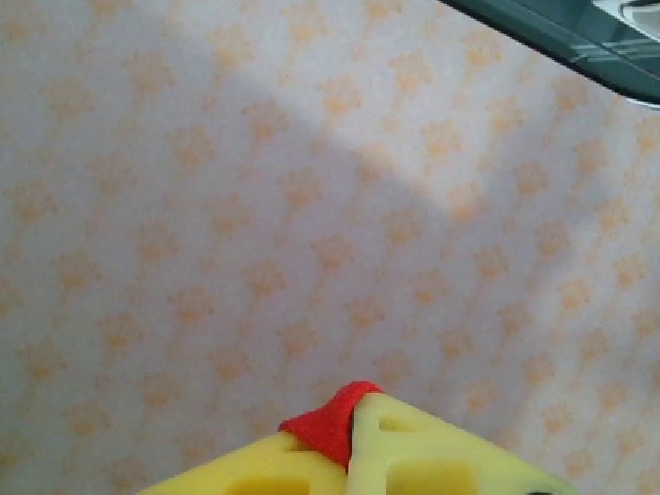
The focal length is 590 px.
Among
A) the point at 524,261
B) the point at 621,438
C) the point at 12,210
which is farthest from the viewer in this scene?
the point at 621,438

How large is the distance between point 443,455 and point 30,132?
26.89 inches

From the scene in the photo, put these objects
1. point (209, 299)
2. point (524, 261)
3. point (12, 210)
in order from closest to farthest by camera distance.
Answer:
point (12, 210)
point (209, 299)
point (524, 261)

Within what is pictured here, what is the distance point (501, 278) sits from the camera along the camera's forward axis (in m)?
0.811

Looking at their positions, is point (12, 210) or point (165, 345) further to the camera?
point (165, 345)

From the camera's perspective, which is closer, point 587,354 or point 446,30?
point 446,30

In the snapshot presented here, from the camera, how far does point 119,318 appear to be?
72.3 cm

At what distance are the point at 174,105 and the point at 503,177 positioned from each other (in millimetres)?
425

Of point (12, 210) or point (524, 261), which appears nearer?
point (12, 210)

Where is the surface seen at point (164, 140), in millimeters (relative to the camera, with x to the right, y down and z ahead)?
(-190, -124, 674)

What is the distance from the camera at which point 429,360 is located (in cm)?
82.5

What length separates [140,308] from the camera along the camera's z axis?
724 mm

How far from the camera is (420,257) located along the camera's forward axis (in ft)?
2.555

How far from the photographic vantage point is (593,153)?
0.786m

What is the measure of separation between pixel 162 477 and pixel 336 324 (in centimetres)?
30.3

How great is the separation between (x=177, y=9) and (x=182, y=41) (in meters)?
0.034

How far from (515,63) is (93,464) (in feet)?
2.422

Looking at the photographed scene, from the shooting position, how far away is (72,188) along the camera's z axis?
66.9cm

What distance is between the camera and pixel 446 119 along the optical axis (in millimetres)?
734

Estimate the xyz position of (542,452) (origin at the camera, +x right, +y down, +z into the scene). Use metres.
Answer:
(0.323, 0.310, 0.908)

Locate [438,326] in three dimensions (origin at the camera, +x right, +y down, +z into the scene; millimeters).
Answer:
(149, 107, 813)

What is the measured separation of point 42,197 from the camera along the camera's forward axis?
66.6 cm

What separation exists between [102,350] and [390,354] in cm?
36.8
